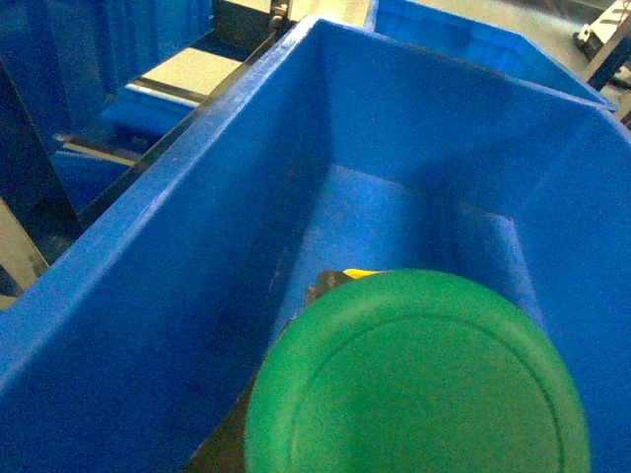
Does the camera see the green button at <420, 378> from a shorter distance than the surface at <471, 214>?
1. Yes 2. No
1
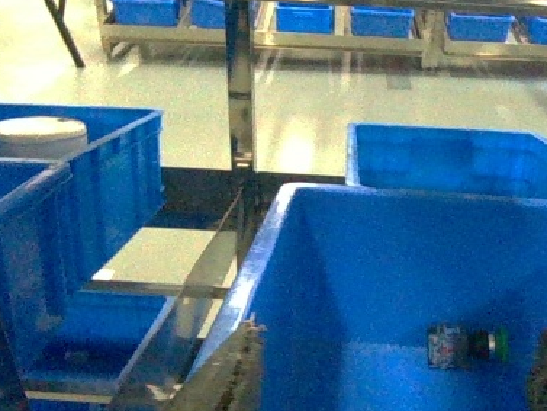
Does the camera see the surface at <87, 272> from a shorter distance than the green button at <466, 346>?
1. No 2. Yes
1
